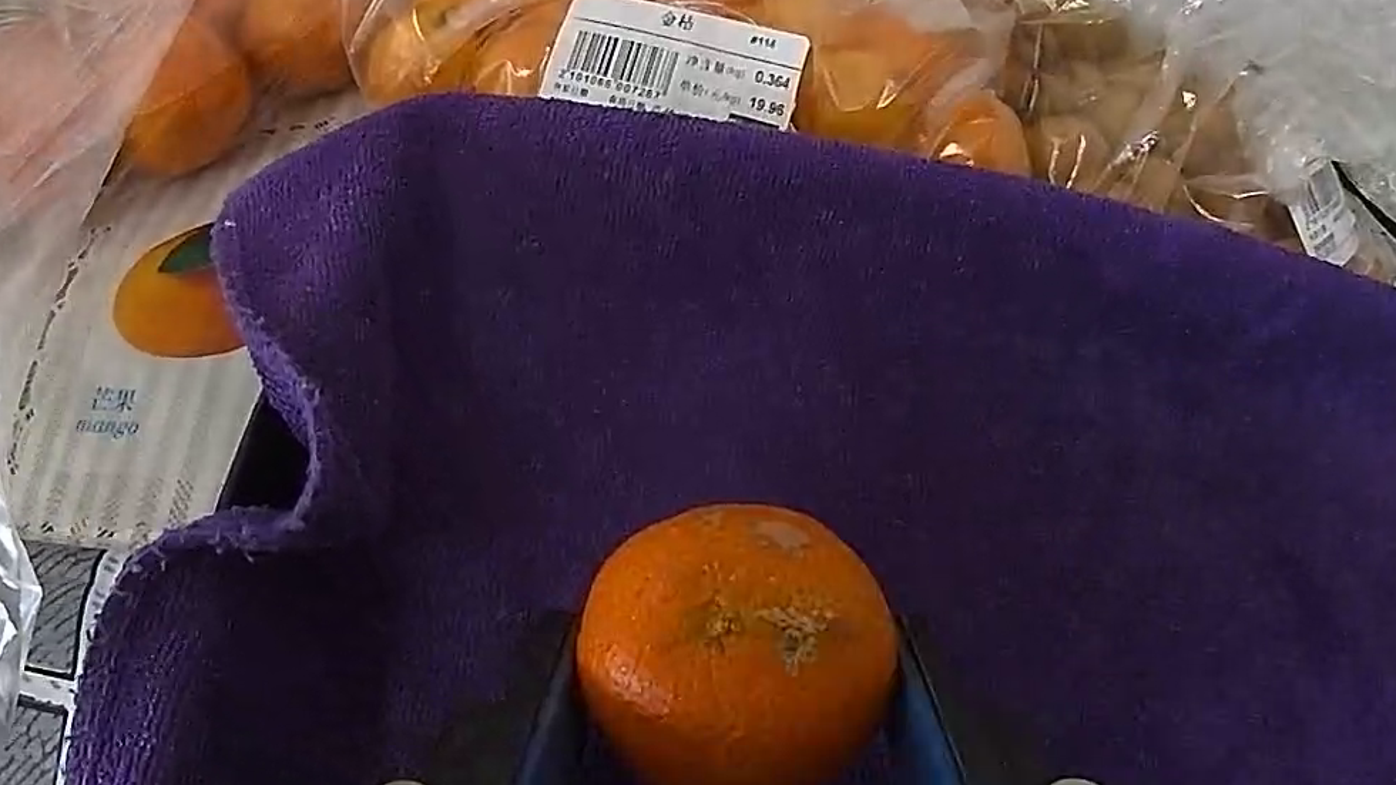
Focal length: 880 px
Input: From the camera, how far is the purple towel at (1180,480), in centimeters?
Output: Close to 16.8 cm.
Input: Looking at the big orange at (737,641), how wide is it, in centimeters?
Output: I'd say 3.9 cm.
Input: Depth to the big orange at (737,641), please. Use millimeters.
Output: 100 mm.
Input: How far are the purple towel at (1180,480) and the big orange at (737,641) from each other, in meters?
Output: Somewhere around 0.116 m.
